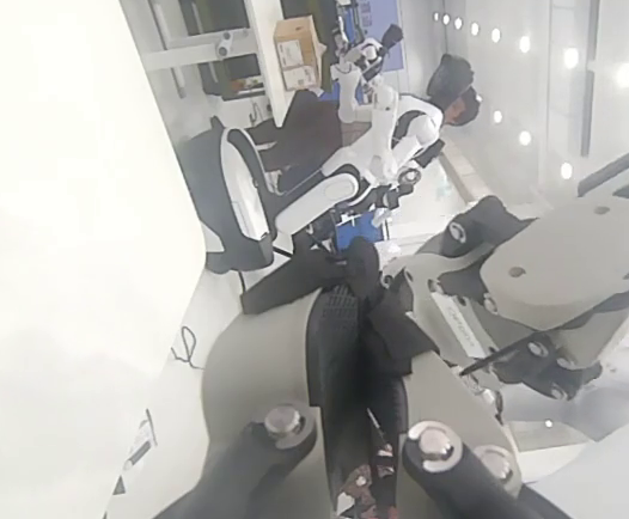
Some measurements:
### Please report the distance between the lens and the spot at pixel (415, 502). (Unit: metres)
approximately 0.083 metres

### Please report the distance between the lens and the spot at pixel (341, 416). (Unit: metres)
approximately 0.113 metres

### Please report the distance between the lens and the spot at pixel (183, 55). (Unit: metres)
approximately 2.217 metres

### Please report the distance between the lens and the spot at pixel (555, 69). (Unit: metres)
approximately 5.914 metres

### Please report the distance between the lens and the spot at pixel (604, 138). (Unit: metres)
approximately 5.366 metres

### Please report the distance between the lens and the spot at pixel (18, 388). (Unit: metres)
approximately 0.401 metres

